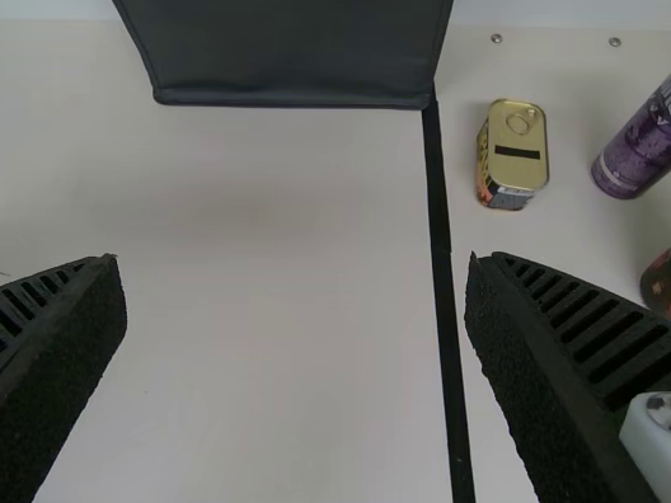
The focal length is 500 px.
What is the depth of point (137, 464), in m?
0.389
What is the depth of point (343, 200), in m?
0.491
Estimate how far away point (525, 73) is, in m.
0.566
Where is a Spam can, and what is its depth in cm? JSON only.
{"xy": [512, 140], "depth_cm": 47.0}
